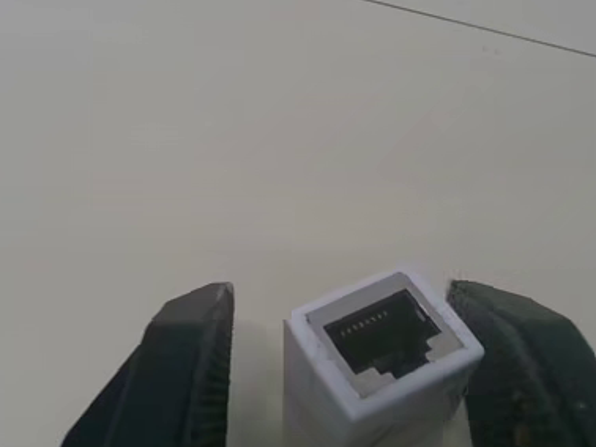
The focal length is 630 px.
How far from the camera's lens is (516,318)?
3.39 inches

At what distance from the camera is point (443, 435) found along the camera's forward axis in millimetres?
101

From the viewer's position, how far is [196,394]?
0.073 meters

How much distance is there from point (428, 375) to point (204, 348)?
2.9 cm

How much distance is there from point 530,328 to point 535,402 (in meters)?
0.011

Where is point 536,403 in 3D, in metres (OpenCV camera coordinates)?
(0.029, 0.022, 0.074)

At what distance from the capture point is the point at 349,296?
0.087m

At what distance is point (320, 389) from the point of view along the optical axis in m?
0.081

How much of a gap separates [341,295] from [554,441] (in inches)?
1.29

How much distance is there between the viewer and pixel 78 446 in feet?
0.213

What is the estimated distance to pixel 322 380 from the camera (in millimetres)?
79

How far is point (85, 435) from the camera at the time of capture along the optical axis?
0.066 m

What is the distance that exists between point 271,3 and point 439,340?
13.3cm

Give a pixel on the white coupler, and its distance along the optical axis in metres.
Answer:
(382,378), 0.078 metres

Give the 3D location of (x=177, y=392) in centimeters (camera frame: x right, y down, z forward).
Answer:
(-1.4, 2.0, 7.2)
